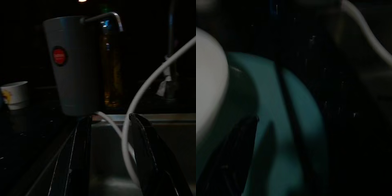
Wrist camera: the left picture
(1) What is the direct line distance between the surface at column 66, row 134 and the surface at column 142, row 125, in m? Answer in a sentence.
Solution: A string stretched from the surface at column 66, row 134 to the surface at column 142, row 125 would measure 0.336 m.
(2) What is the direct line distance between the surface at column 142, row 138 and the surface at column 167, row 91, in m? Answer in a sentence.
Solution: A string stretched from the surface at column 142, row 138 to the surface at column 167, row 91 would measure 0.390 m.
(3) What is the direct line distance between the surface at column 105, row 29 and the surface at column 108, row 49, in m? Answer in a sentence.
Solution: A string stretched from the surface at column 105, row 29 to the surface at column 108, row 49 would measure 0.050 m.
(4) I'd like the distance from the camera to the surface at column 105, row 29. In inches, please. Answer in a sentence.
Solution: In this image, the depth of the surface at column 105, row 29 is roughly 16.7 in.
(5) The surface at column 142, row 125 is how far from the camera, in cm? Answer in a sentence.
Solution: The depth of the surface at column 142, row 125 is 9.0 cm.
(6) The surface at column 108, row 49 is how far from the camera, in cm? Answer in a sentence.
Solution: Along the camera's viewing axis, the surface at column 108, row 49 is 43.4 cm out.
